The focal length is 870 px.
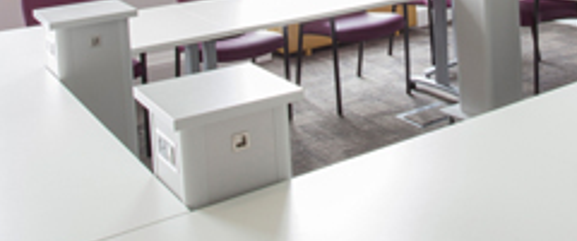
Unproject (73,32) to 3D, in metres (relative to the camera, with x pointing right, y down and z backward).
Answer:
(-0.77, -0.32, -3.29)

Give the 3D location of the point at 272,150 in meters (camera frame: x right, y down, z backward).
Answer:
(-0.03, 0.07, -2.14)

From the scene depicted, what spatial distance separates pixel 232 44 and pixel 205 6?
305 millimetres

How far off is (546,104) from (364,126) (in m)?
2.39

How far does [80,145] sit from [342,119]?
2.65 metres

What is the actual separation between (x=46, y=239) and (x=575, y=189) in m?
1.16

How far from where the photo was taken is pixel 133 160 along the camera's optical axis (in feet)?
8.00

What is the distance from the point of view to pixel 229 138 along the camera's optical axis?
2076mm

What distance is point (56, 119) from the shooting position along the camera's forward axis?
286cm

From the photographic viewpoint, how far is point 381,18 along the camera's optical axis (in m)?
5.26

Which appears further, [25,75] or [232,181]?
[25,75]

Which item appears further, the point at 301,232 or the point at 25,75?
the point at 25,75

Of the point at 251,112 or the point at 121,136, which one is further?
the point at 121,136

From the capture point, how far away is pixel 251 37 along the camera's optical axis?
196 inches

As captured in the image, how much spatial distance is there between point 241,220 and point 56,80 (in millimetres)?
1617

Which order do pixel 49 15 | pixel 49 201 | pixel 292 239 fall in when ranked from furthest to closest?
pixel 49 15
pixel 49 201
pixel 292 239

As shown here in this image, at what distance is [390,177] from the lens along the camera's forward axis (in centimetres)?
211

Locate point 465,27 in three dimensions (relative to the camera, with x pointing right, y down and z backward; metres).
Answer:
(0.92, -0.48, -4.44)

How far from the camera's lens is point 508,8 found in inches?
173

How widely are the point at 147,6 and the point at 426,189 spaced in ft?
14.9

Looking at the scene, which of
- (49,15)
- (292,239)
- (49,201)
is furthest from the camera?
(49,15)

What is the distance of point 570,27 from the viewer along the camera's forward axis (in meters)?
6.89

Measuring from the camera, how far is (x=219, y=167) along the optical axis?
2076 mm
